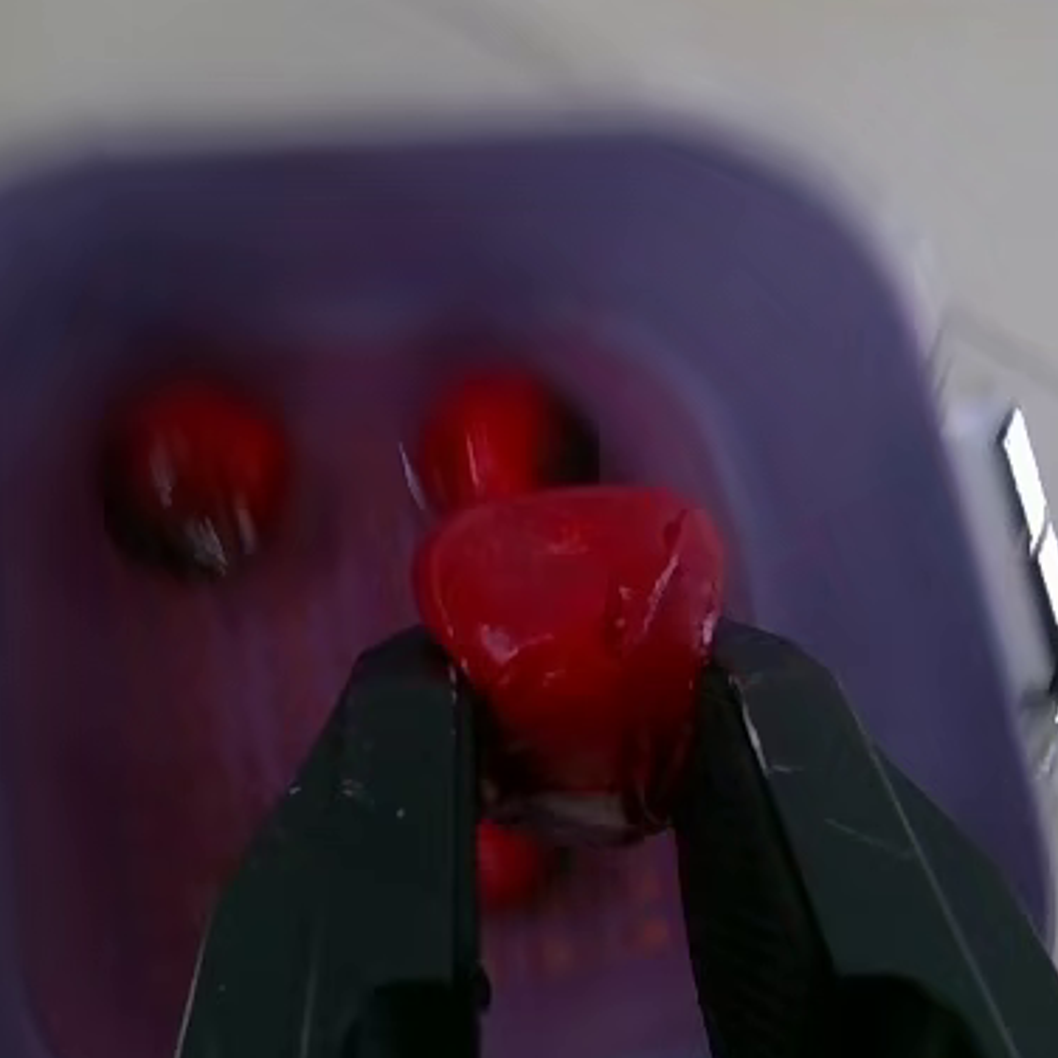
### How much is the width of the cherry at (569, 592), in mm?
That'd be about 19 mm.

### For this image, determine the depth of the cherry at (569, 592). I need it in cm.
The depth is 8 cm.

